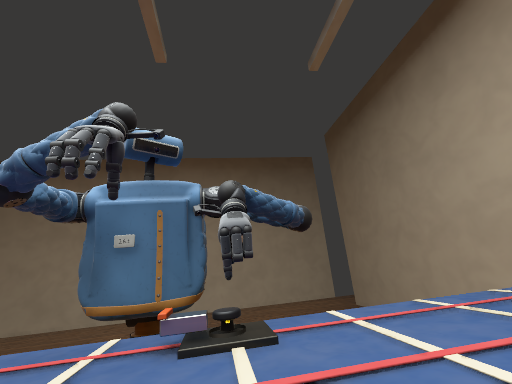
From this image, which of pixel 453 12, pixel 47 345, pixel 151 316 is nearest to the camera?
pixel 151 316

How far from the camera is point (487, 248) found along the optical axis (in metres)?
2.277

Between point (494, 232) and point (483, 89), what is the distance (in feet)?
4.342

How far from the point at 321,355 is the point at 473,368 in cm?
12.9

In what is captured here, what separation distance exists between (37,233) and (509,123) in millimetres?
7374

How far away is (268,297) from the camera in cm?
530.5

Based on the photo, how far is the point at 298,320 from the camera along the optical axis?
429mm

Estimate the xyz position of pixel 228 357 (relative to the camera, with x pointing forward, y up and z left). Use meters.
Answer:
(0.282, -0.192, 0.032)

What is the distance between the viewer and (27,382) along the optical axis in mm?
263

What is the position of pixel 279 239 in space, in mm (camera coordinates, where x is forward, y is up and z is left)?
(5727, -1118, -553)

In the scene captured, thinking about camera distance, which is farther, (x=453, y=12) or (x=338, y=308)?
(x=338, y=308)

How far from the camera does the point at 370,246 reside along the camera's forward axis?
13.067 feet

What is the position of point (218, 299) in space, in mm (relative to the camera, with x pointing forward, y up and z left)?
(5137, -2270, 792)

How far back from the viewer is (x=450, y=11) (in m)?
2.538

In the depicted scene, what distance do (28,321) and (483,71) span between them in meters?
7.593

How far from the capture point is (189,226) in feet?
2.831

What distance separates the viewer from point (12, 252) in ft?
15.763

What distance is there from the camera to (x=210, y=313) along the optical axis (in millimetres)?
4924

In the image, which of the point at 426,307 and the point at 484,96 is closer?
the point at 426,307

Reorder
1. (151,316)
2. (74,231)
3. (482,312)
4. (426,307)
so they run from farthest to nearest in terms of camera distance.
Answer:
(74,231) → (151,316) → (426,307) → (482,312)

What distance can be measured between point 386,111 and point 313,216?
3119mm

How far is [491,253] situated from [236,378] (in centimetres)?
300.6

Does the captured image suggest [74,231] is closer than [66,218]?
No
